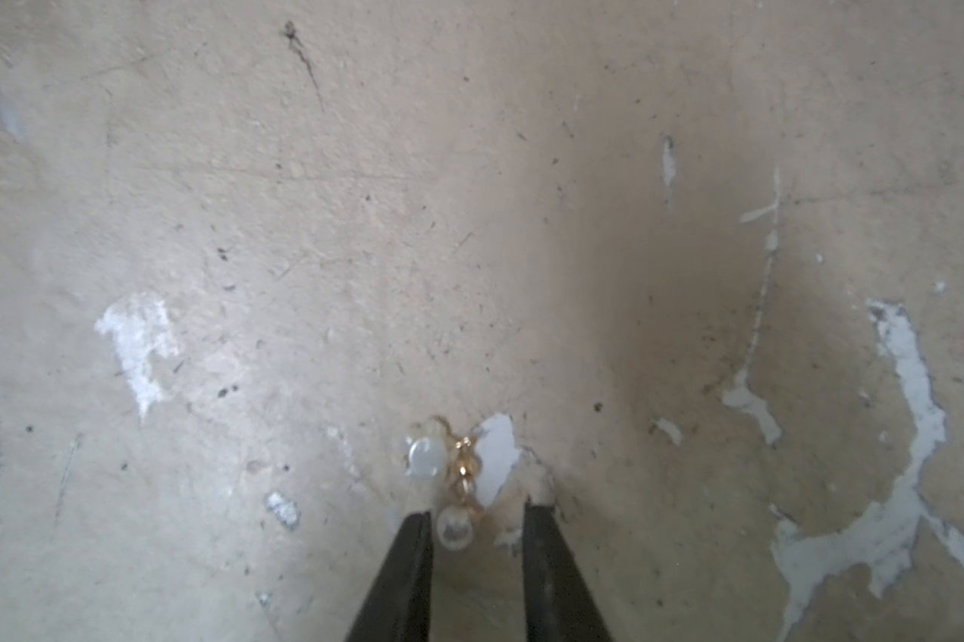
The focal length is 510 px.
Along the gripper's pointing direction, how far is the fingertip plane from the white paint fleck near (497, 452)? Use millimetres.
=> 16
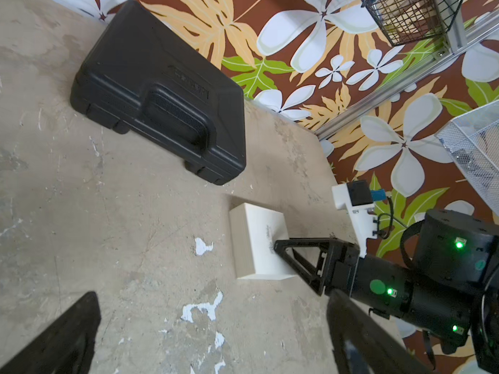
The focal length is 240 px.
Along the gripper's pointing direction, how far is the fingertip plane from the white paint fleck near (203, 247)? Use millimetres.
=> 175
